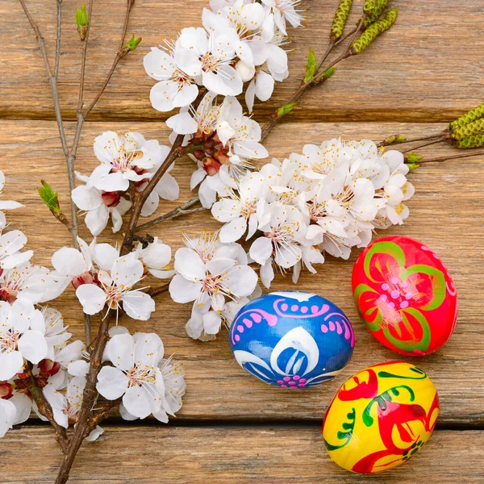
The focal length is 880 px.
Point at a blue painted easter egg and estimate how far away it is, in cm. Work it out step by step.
Location: (291, 340)
Endpoints: (230, 335), (354, 343)
Apparent span = sqrt((354 - 230)^2 + (343 - 335)^2) = 124 px
Real span ≈ 5.7 cm
Distance from the camera = focal length * real span / apparent span = 880 * 5.7 / 124 = 40.5 cm
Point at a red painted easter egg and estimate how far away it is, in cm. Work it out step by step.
Location: (405, 295)
Endpoints: (375, 240), (434, 351)
Apparent span = sqrt((434 - 375)^2 + (351 - 240)^2) = 126 px
Real span ≈ 5.9 cm
Distance from the camera = focal length * real span / apparent span = 880 * 5.9 / 126 = 41.2 cm
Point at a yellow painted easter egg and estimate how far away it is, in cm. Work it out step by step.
Location: (381, 417)
Endpoints: (331, 459), (427, 377)
Apparent span = sqrt((427 - 331)^2 + (459 - 377)^2) = 126 px
Real span ≈ 5.7 cm
Distance from the camera = focal length * real span / apparent span = 880 * 5.7 / 126 = 39.8 cm
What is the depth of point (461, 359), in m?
0.443
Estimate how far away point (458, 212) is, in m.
0.464
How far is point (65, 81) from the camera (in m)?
0.470
